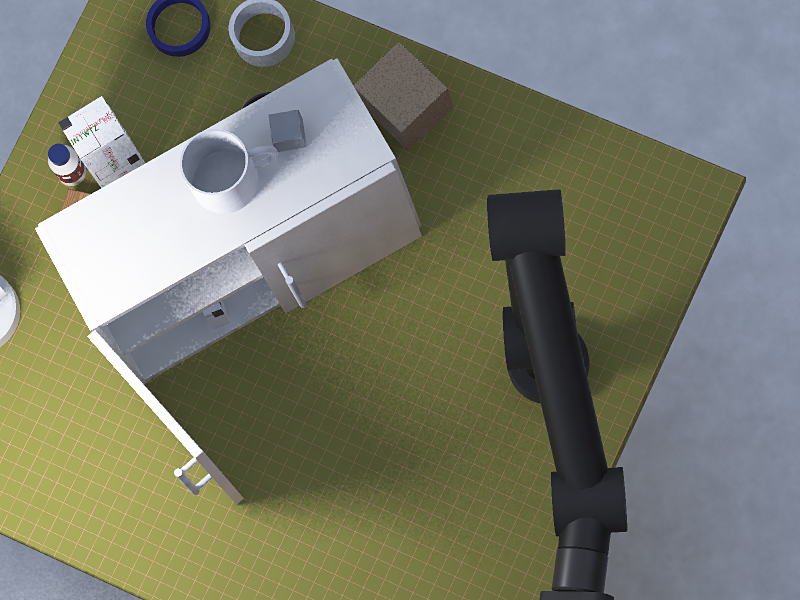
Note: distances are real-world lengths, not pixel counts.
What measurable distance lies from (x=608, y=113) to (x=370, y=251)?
3.665ft

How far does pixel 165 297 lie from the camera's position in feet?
13.824

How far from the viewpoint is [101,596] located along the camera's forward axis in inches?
204.85

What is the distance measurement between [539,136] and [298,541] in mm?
685

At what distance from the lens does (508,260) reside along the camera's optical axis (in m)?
4.001

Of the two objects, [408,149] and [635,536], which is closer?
[408,149]

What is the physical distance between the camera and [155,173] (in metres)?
4.090

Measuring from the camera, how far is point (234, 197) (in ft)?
13.161

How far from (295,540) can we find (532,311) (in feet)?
1.786

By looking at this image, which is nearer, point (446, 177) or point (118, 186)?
point (118, 186)

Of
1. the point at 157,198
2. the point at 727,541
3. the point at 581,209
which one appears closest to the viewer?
the point at 157,198

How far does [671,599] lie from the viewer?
5.092m

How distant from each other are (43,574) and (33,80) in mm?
902

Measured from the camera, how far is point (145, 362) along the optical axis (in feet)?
14.308

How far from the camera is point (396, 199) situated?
4165mm

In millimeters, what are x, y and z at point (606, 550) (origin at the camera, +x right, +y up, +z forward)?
(277, -336, 4050)

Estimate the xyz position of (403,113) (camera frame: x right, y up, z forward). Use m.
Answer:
(0.005, 0.267, 4.331)

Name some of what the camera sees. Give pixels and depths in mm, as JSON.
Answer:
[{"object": "bottle", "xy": [66, 164], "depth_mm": 4382}]
